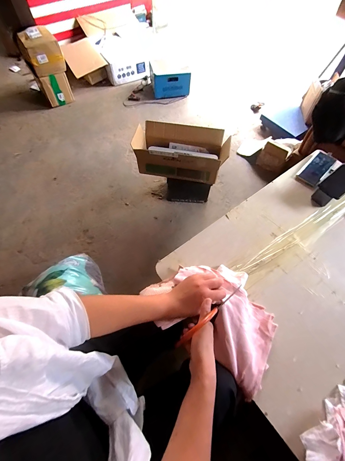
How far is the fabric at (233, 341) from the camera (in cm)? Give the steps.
Edge pixels: (146, 287), (255, 395)
Real size ≈ 36.5 cm
Apparent size = √((255 - 146)² + (395 - 287)²) = 153 px
Focal length ≈ 220 px
Distance = focal length × real size / apparent size = 220 × 36.5 / 153 = 52.5 cm
